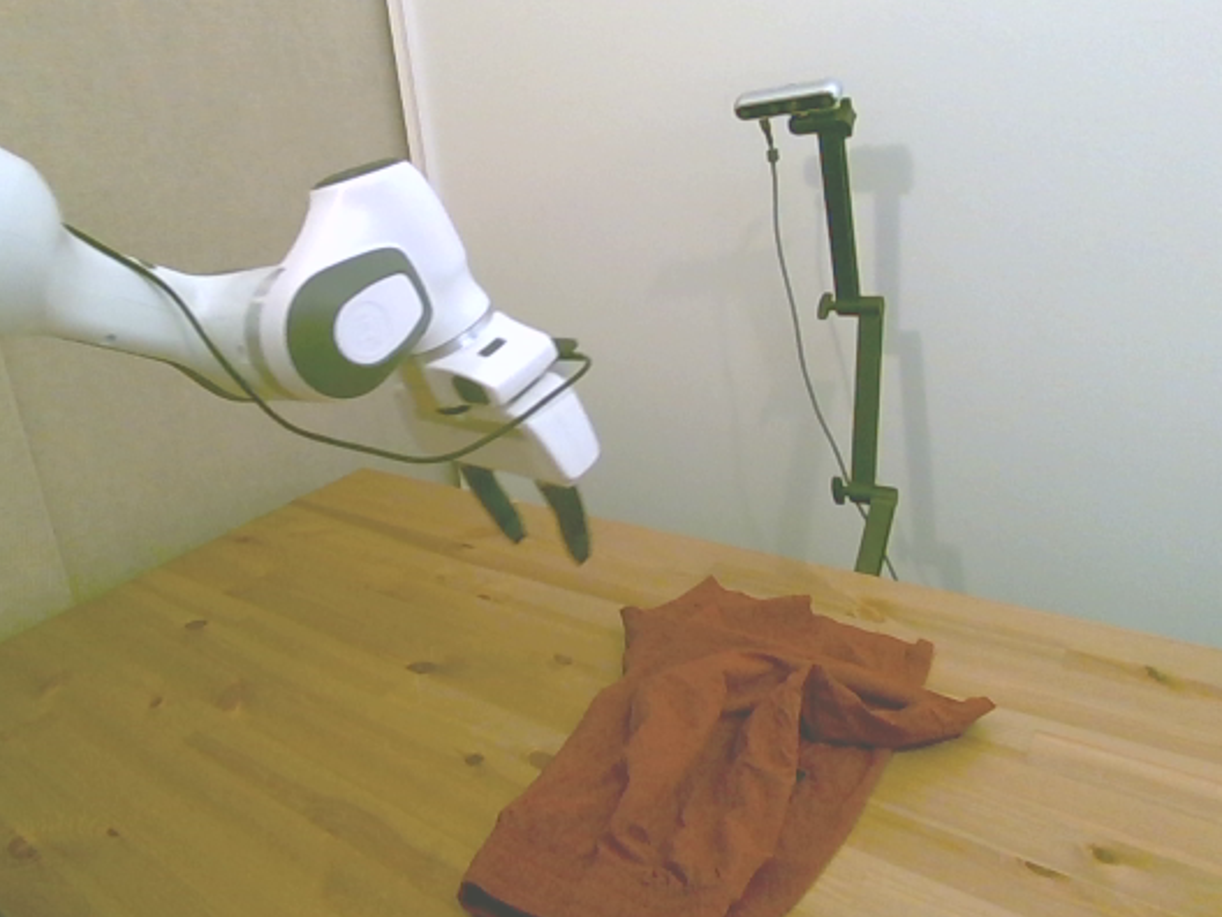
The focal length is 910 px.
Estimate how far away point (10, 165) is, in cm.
44.6
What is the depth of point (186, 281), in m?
0.629
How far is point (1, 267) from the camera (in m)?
0.435
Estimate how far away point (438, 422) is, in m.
0.754
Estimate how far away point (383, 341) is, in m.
0.579
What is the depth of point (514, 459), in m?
0.692
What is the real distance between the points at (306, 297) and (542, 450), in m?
0.202
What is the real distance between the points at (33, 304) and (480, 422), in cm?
33.4
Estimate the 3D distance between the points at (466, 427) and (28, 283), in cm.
35.0
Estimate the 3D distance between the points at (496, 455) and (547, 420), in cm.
9.9
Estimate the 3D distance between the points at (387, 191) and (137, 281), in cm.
17.3
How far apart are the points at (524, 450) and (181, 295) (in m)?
0.264
